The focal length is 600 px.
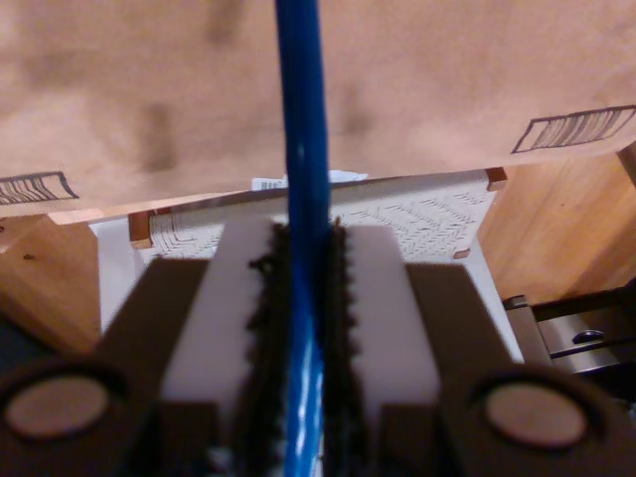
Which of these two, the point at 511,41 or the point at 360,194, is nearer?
the point at 511,41

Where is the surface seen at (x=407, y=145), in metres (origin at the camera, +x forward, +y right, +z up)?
(0.370, 0.051, 0.056)

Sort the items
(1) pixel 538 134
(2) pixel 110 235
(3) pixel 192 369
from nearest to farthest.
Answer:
(3) pixel 192 369, (1) pixel 538 134, (2) pixel 110 235

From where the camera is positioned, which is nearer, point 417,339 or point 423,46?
point 417,339

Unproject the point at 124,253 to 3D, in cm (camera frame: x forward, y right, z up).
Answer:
(167.0, -55.1, -4.8)

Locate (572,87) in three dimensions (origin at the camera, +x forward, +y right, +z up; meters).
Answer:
(0.354, 0.144, 0.086)

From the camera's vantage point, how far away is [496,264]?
2568 mm

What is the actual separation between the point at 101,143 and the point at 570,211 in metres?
2.221

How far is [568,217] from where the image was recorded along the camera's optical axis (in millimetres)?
2321

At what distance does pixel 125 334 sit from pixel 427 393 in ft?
0.119

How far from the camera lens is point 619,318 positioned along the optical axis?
313.8 cm

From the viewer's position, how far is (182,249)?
1.367 meters

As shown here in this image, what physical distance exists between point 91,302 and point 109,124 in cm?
213.5

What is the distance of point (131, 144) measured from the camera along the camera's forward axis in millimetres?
327

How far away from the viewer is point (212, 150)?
34.5 centimetres

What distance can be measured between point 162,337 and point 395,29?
0.255m

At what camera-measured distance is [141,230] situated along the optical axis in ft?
4.135

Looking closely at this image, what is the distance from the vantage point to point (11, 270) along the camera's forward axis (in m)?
2.032

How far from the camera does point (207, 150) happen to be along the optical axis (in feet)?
1.129

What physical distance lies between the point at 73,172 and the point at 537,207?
6.810 ft

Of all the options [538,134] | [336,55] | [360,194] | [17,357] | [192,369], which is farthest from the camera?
[17,357]

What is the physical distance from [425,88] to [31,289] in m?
2.132
